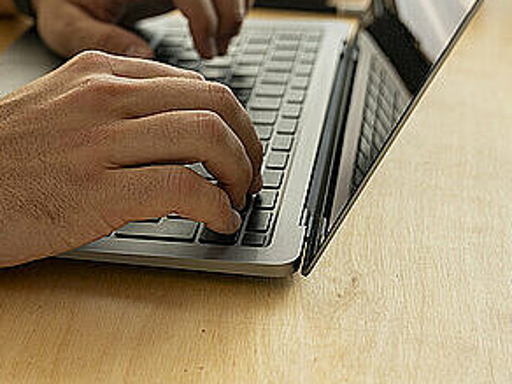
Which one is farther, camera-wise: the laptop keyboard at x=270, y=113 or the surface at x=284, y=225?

The laptop keyboard at x=270, y=113.

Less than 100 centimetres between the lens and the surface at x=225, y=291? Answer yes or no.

Yes.

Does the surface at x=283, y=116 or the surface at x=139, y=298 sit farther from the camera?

The surface at x=283, y=116.

